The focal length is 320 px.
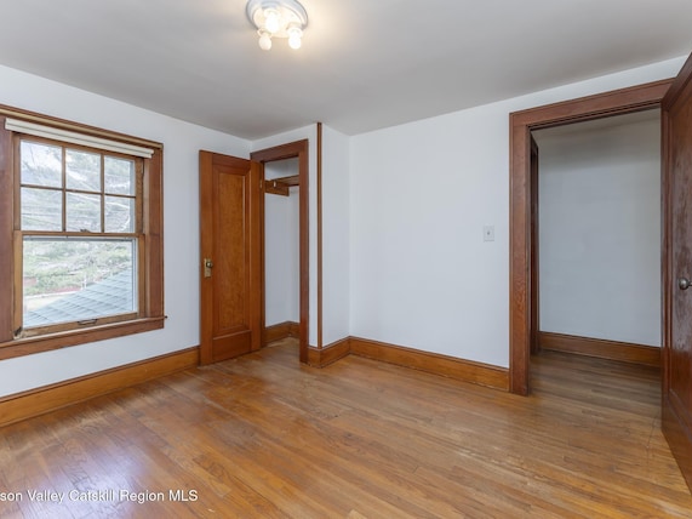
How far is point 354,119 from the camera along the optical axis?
9.92 feet

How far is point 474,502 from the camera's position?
1.44 m

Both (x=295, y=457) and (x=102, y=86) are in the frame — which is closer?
(x=295, y=457)

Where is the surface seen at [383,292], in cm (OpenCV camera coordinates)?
(39, 34, 331)

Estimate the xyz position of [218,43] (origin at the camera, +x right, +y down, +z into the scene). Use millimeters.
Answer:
(-722, -1233, 1878)

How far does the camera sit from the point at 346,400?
2431 millimetres

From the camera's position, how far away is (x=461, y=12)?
1590 mm

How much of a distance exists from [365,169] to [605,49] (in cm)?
206

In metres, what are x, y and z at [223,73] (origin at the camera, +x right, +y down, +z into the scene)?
(-0.82, -1.26, 2.23)

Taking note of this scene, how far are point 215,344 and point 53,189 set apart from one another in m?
1.79

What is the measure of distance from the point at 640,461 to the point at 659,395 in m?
1.07

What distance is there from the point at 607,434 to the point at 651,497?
53 cm

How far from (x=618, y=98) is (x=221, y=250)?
347 centimetres

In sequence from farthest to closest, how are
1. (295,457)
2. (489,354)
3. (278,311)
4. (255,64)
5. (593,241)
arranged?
1. (278,311)
2. (593,241)
3. (489,354)
4. (255,64)
5. (295,457)

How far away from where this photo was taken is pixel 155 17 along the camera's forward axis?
1684mm

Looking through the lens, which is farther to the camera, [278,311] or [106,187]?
[278,311]

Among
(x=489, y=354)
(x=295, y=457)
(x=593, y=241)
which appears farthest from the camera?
(x=593, y=241)

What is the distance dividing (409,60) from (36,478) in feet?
10.0

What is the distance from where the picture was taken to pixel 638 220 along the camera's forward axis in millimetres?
3009

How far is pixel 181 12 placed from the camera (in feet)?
5.38

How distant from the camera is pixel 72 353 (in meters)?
2.49

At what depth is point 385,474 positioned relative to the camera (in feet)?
5.34

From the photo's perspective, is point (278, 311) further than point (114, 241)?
Yes
